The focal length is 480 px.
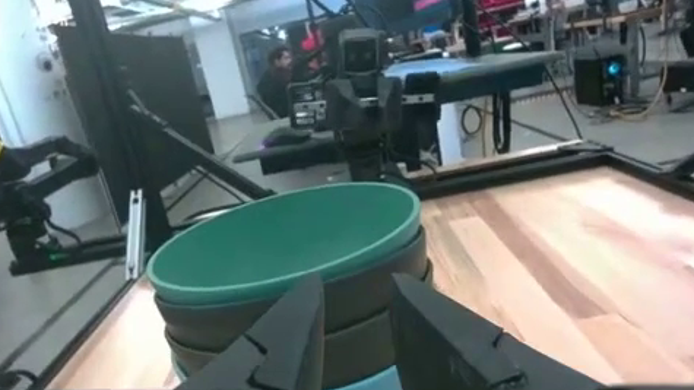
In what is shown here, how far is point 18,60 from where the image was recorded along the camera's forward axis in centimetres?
361.6

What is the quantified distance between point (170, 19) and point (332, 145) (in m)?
4.596

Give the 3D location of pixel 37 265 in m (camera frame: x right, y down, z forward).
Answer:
(-0.538, 0.121, 0.774)

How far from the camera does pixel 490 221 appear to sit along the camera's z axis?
64.1 centimetres

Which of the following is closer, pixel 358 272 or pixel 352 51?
pixel 358 272

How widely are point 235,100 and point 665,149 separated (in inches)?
151.69

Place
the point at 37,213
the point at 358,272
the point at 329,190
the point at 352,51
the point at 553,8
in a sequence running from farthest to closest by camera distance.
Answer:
the point at 553,8, the point at 37,213, the point at 352,51, the point at 329,190, the point at 358,272

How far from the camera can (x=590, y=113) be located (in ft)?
15.290

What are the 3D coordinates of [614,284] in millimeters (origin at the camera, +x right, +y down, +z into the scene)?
(243, 82, 448)

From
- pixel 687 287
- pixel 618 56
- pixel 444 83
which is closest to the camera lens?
pixel 687 287

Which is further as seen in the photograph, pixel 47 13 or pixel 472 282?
pixel 47 13

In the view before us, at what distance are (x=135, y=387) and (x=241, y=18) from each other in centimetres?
504.3

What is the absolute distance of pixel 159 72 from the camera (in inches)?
167.85

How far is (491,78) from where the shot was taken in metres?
1.103

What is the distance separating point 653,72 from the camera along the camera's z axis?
14.821 ft

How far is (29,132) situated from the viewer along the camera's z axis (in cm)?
365.6

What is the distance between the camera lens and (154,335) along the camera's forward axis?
503mm

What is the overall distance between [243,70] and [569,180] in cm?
462.6

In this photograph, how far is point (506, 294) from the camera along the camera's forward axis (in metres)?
0.463

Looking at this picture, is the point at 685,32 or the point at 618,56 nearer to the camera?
the point at 685,32

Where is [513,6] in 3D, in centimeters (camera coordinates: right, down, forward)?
(173.8, -198.0, 517.9)

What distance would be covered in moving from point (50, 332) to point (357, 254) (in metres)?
2.767

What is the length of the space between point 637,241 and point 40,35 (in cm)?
461.4
